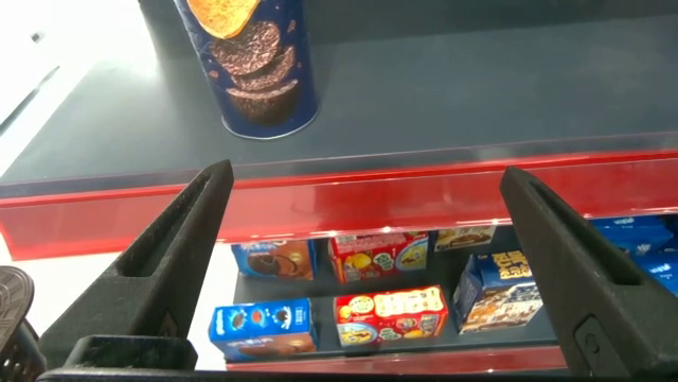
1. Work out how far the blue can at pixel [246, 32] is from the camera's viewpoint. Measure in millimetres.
167 millimetres
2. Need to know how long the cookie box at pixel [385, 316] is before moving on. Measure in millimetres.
145 millimetres
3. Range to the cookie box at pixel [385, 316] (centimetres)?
45.2 centimetres
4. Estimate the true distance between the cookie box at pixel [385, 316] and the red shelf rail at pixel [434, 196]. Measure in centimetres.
29.7 centimetres
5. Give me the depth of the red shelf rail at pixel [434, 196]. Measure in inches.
7.9 inches
